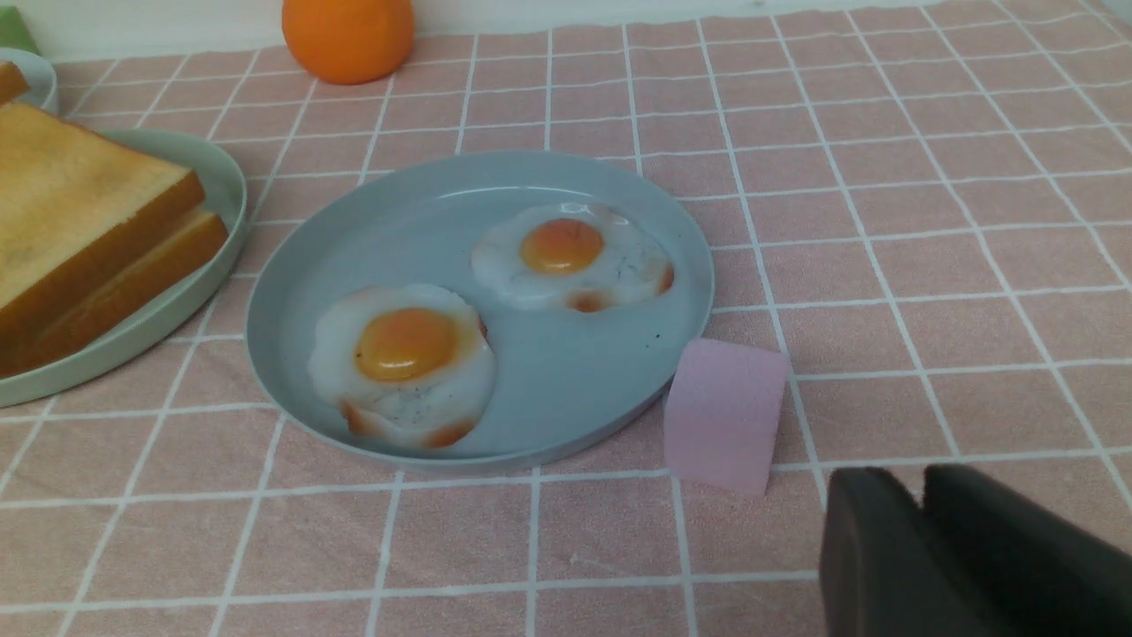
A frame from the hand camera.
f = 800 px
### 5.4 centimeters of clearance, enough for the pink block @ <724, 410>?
yes

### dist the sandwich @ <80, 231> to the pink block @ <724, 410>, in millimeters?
The estimated distance from the pink block @ <724, 410> to the sandwich @ <80, 231> is 263 millimeters.

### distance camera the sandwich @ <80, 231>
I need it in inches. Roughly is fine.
In this image, the depth of the sandwich @ <80, 231> is roughly 13 inches.

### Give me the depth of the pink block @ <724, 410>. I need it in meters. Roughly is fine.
The pink block @ <724, 410> sits 0.25 meters from the camera.

